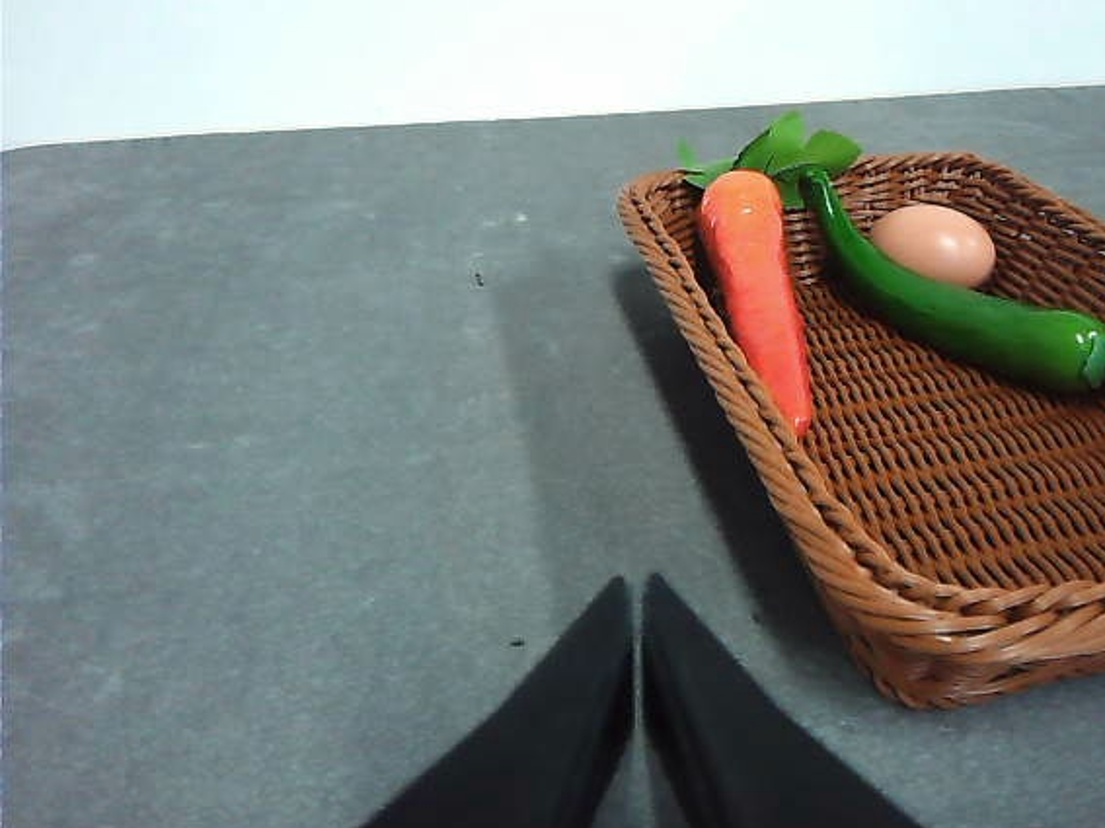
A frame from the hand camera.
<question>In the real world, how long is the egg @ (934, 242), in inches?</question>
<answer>2.2</answer>
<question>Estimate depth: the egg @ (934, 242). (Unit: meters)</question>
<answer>0.407</answer>
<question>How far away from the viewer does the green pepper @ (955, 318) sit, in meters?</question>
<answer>0.372</answer>
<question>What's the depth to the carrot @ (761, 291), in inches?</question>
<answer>14.1</answer>
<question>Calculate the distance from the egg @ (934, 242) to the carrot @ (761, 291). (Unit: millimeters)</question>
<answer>102</answer>
